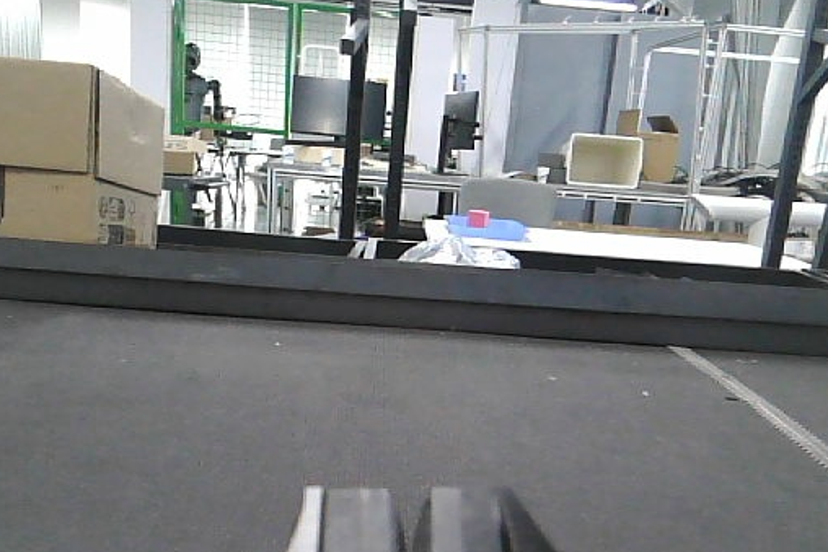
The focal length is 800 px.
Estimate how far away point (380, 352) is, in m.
0.902
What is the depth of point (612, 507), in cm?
56.5
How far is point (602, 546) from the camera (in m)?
0.510
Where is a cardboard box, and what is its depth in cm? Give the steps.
Pixel: (67, 118)
Opposite edges: (17, 167), (32, 60)
Span in the image = √((32 − 17)² + (167 − 60)²) = 108 px
Actual span ≈ 12.8 cm
Depth = focal length × actual span / span in the image = 800 × 12.8 / 108 = 94.8 cm
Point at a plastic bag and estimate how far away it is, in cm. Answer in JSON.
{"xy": [447, 249], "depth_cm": 179.6}
